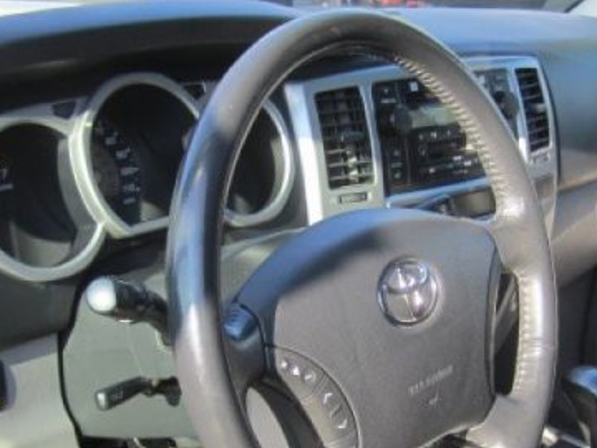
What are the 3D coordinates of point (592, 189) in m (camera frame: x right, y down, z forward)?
(0.71, -0.08, 2.65)

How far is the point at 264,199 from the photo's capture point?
73.8 inches

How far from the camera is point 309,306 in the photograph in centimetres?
126

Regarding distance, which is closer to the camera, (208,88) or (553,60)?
(208,88)

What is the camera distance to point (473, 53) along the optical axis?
91.6 inches

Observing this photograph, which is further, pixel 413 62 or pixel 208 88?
pixel 208 88

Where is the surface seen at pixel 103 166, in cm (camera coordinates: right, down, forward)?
(-30, -9, 169)

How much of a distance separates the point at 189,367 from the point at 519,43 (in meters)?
1.60

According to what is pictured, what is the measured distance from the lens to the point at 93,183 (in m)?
1.60

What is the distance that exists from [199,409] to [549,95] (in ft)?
5.17

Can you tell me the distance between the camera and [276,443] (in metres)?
1.27

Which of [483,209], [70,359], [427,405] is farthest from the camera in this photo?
[483,209]

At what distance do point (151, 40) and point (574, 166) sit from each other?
1241mm

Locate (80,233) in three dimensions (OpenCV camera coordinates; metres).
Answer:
(-0.32, 0.01, 1.64)

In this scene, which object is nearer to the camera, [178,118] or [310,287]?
[310,287]

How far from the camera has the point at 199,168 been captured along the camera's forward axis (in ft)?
3.77

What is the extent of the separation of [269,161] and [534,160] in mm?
737

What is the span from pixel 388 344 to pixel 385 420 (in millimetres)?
92

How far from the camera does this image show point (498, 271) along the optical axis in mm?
1492

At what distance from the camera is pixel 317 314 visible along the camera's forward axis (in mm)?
1258

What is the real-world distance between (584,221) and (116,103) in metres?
1.37

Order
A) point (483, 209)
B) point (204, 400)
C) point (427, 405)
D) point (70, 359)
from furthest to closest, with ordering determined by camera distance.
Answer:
point (483, 209), point (70, 359), point (427, 405), point (204, 400)

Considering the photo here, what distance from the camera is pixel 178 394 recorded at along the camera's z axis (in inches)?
58.8
